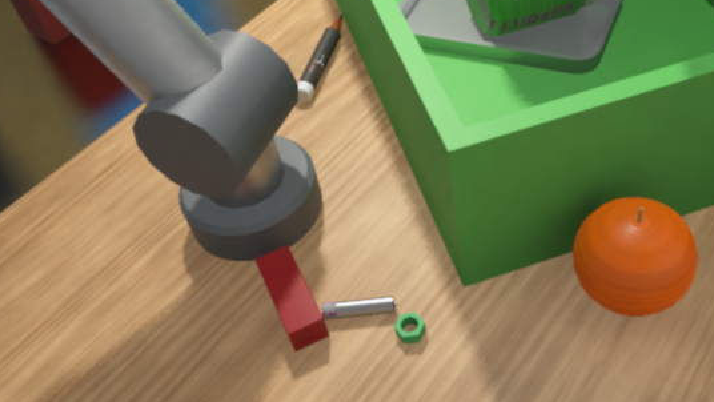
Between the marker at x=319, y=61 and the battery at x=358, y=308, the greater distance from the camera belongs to the marker.
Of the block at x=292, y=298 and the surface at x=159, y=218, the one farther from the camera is the surface at x=159, y=218.
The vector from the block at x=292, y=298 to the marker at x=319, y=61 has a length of 9.4 inches.
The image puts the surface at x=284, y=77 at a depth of 19.1 inches.
